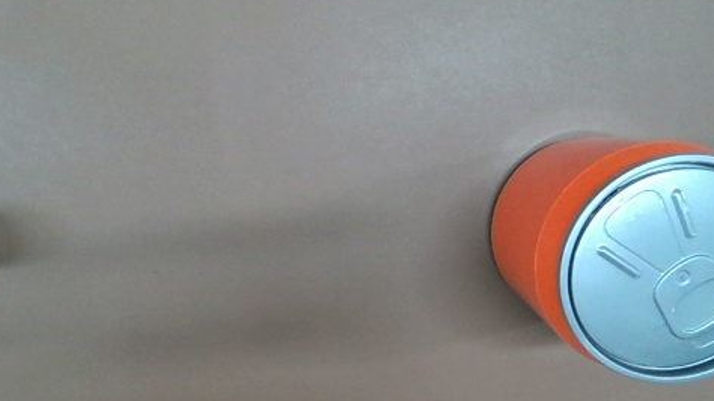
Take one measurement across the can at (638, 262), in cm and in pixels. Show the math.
Actual span ≈ 16.3 cm
Endpoints: (592, 356), (697, 145)
Span in pixels = √((697 - 592)² + (356 - 145)²) = 236 px
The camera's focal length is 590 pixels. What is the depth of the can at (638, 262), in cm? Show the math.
Distance = focal length · actual span / span in pixels = 590 · 16.3 / 236 = 40.8 cm
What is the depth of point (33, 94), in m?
0.599
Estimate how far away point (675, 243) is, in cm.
39.8
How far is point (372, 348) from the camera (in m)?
0.646
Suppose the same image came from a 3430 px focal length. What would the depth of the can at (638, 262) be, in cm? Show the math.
Distance = focal length · actual span / span in pixels = 3430 · 16.3 / 236 = 236.9 cm
